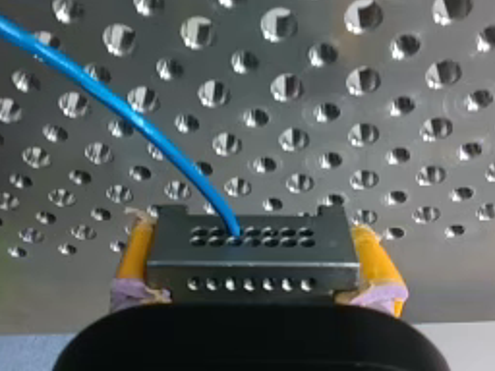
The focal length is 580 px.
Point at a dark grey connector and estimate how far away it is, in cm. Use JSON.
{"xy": [250, 265], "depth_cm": 11.0}
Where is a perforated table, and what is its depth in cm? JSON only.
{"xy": [432, 53], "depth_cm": 14.5}
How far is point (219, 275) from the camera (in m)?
0.11
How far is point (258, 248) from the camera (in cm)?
11.5
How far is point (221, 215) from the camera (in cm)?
11.5
